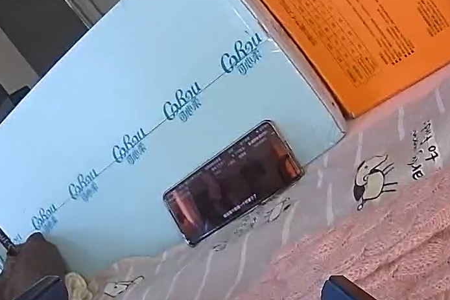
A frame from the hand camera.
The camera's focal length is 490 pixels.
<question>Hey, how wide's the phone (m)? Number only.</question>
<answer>0.070</answer>
